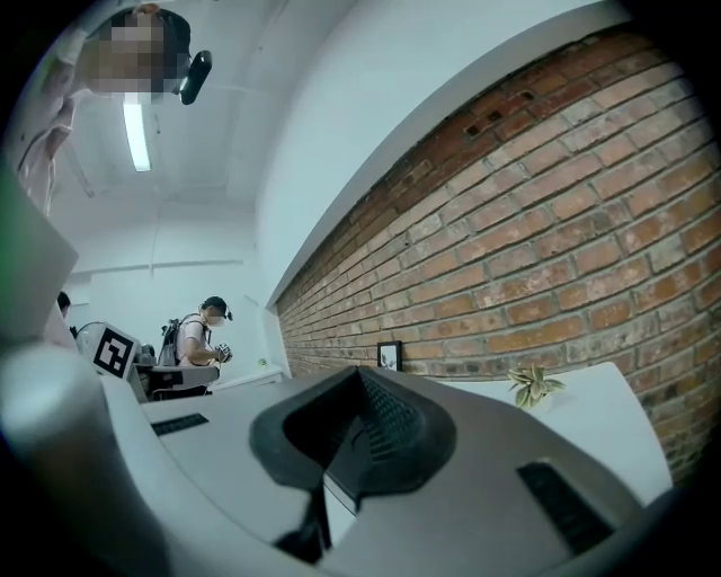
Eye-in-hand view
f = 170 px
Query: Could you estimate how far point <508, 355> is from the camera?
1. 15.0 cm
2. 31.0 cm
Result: 2. 31.0 cm
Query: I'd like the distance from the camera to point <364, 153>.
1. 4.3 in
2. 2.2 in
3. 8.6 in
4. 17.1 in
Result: 4. 17.1 in
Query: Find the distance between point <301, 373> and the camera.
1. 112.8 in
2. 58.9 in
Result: 2. 58.9 in
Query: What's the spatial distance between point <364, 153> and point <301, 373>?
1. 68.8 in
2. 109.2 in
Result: 1. 68.8 in
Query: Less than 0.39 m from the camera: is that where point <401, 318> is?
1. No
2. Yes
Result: 1. No
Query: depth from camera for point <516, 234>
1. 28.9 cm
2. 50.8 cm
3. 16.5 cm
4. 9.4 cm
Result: 1. 28.9 cm
